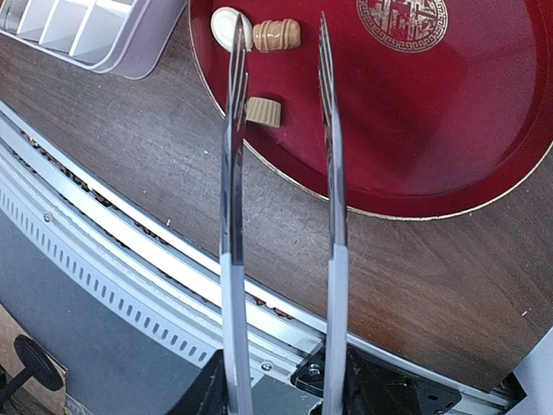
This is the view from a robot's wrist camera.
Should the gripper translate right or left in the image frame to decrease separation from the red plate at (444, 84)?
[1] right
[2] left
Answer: [1] right
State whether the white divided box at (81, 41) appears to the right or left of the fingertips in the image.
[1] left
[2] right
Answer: [1] left
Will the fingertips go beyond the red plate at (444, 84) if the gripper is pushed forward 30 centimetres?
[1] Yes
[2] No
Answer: [1] Yes
